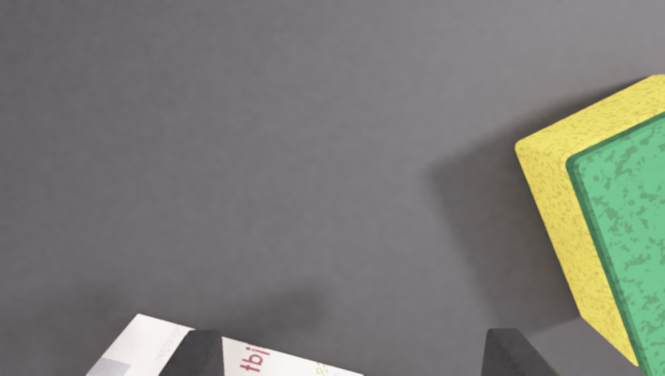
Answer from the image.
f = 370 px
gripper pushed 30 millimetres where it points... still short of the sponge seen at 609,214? No.
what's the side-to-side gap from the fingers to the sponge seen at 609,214 Right: 78 millimetres.
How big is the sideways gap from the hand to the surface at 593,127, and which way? Right: 81 millimetres.
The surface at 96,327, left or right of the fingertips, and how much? Left: 110 millimetres.
